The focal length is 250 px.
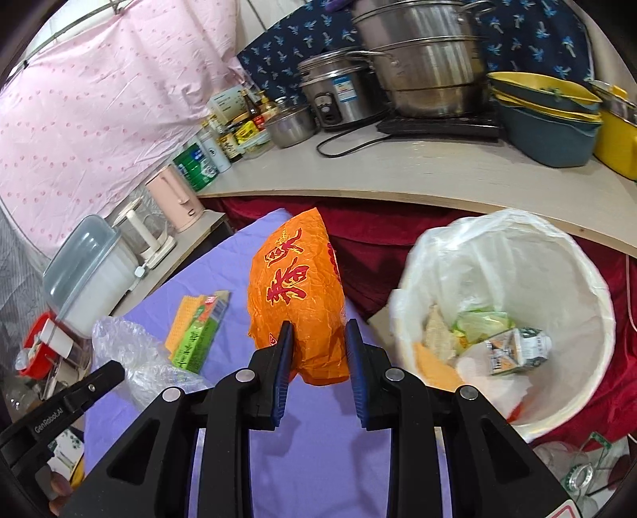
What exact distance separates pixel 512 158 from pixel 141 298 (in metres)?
0.97

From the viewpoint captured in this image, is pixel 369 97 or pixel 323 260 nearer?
pixel 323 260

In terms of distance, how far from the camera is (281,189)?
0.53 m

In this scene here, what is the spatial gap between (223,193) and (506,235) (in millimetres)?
743

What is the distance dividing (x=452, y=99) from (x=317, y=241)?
1.473 feet

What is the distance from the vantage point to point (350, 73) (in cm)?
52.8

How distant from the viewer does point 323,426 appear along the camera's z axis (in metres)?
0.20

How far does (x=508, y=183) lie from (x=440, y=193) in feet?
0.37

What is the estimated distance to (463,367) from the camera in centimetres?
24.4

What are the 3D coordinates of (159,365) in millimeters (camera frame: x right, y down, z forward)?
(-125, 76, 152)

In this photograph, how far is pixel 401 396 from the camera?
0.224ft

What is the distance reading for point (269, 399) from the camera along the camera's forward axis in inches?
2.78

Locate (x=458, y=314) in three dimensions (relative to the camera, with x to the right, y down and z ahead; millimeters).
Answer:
(213, 72, 335)

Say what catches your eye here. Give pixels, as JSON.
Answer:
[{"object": "white-lined trash bin", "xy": [573, 263]}]

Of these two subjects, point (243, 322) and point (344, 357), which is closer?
point (344, 357)

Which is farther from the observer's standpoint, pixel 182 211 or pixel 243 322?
pixel 182 211

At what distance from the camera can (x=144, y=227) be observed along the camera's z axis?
647 millimetres

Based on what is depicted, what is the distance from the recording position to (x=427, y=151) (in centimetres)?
40.6
